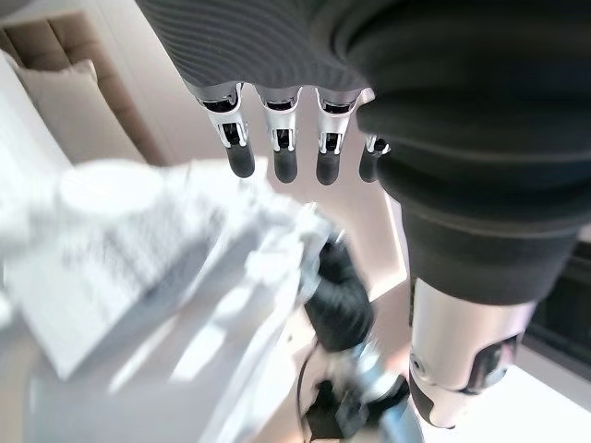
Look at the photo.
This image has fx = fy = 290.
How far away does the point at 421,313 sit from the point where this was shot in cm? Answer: approx. 9.7 centimeters
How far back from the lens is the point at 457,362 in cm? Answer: approx. 9.4 centimeters
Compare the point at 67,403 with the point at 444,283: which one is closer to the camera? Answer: the point at 444,283
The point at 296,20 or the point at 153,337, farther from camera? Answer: the point at 153,337
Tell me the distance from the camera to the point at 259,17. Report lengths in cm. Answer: approx. 6.5 centimeters
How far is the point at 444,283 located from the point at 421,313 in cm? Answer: approx. 2.0 centimeters
